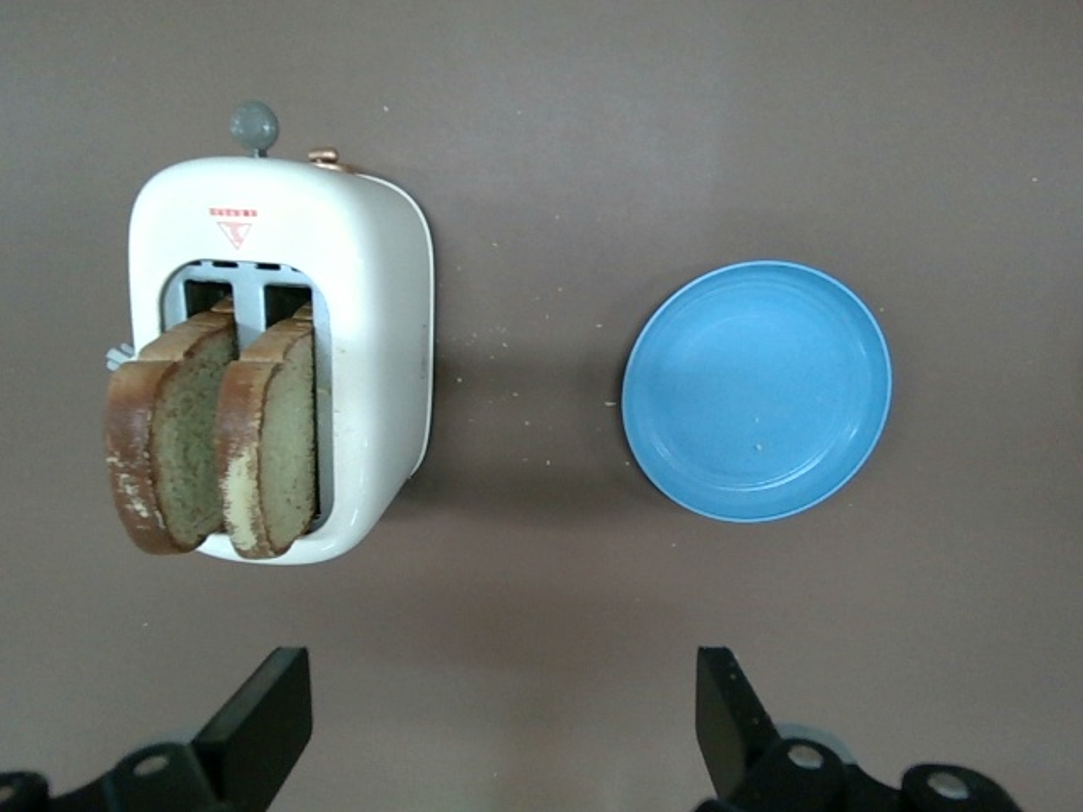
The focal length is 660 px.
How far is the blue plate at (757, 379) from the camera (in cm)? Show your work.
True size ≈ 19.7 cm
Edges: (623, 391), (890, 391)
Size in pixels = 890 - 623 = 267 px
Depth = focal length * true size / size in pixels = 660 * 19.7 / 267 = 48.7 cm
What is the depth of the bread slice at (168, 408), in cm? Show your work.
True size ≈ 10.8 cm
Edges: (156, 552), (176, 325)
Size in pixels = sqrt((176 - 156)^2 + (552 - 325)^2) = 228 px
Depth = focal length * true size / size in pixels = 660 * 10.8 / 228 = 31.3 cm
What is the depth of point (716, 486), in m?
0.52
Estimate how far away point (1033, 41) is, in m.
0.44
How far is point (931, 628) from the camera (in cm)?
55.6
